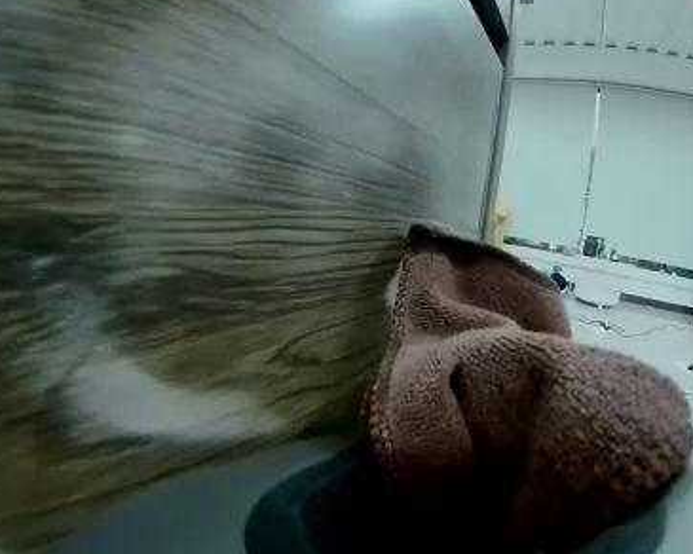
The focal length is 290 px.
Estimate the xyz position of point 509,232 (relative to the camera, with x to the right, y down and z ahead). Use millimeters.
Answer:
(1984, -576, 3125)

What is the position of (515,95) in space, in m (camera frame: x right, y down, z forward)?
(1.948, -2.350, 2.803)

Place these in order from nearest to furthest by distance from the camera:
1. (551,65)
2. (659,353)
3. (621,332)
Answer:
(659,353)
(621,332)
(551,65)

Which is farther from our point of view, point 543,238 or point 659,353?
point 543,238

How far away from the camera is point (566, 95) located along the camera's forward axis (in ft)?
7.772

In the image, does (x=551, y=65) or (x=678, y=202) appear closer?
(x=678, y=202)

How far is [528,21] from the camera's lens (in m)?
2.000

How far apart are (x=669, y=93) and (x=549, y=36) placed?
1.567 m

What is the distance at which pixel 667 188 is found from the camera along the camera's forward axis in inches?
68.63

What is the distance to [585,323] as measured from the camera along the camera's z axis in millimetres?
1497

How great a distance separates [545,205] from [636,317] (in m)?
1.728

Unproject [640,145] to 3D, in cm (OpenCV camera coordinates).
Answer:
(309.2, -155.5, 188.1)

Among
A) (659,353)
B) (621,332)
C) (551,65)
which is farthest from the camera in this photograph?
(551,65)

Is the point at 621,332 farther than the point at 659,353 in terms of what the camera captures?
Yes

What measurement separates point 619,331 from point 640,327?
12.52 inches

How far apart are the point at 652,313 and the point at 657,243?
0.952 m

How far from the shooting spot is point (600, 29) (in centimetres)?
157.6

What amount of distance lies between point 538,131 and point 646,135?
1.310 m

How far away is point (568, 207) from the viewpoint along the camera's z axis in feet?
8.449

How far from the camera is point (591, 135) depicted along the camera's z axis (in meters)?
2.261

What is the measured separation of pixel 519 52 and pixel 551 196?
190.3 cm

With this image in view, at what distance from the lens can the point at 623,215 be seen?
84.31 inches

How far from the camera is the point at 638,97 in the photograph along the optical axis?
1775 mm
